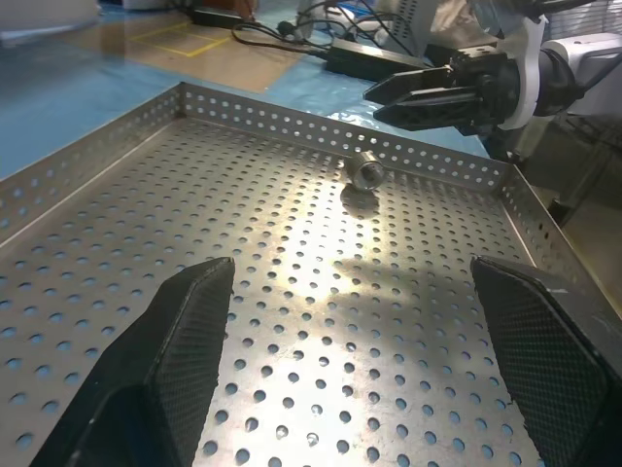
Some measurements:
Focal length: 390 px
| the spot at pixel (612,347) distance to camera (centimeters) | 6.1 |
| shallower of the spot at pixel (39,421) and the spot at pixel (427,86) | spot at pixel (39,421) |
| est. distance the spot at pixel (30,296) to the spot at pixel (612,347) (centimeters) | 25.1 |
